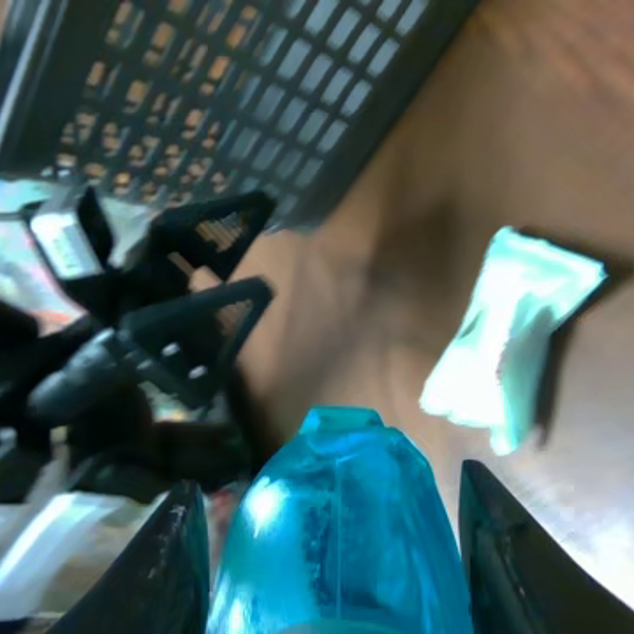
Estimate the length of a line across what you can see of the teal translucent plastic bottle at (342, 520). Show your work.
Real size ~ 3.1 cm
Edges: (235, 520), (446, 520)
Size in pixels = 446 - 235 = 211 px
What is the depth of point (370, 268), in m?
0.470
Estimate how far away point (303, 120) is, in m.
0.443
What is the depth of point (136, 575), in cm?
6.5
